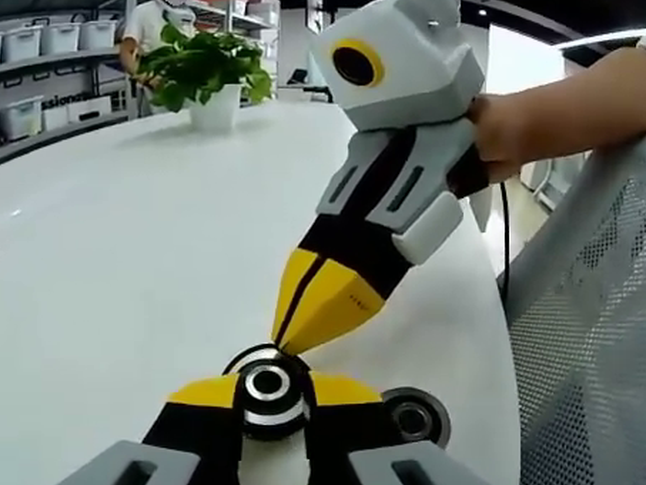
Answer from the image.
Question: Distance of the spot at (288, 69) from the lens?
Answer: 15.5 ft

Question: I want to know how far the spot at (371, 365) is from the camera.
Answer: 0.5 ft

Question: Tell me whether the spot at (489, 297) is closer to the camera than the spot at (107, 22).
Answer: Yes

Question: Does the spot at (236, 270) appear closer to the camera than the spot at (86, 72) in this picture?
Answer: Yes

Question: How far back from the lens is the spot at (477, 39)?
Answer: 13.5 ft

